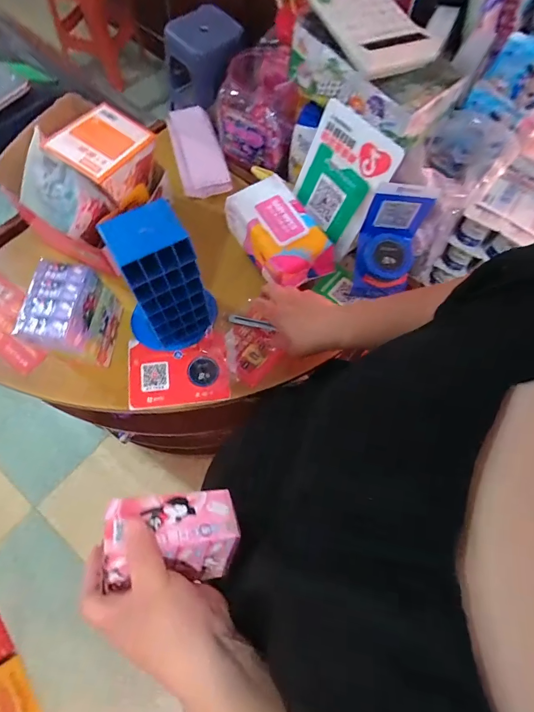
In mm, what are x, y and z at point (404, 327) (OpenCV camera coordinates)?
(179, -38, 482)

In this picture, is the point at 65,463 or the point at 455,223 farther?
the point at 65,463

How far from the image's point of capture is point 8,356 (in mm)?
584

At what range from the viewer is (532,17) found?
19.74 inches

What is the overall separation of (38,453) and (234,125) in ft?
4.292

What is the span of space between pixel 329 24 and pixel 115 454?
1366 millimetres

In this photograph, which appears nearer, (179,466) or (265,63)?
(265,63)

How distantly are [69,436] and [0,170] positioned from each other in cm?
108.7

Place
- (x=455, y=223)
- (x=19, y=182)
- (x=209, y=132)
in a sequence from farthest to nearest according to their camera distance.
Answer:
(x=209, y=132), (x=455, y=223), (x=19, y=182)

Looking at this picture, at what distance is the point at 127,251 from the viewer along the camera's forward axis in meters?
0.410

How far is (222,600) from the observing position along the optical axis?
0.312m

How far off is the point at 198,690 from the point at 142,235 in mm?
420

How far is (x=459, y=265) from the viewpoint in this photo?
704 mm

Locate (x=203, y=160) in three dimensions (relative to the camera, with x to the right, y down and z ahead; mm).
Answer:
(-122, -377, 708)

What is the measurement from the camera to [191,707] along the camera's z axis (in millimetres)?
255

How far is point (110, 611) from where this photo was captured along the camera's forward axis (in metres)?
0.294

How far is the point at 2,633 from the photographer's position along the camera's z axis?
1130 millimetres

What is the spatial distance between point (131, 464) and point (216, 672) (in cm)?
125.1

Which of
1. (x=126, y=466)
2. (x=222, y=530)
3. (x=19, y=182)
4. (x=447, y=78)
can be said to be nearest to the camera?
(x=222, y=530)

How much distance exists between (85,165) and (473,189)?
22.13 inches

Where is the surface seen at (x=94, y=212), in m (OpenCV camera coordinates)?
(-0.274, -0.228, 0.581)

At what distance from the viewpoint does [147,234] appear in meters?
0.420
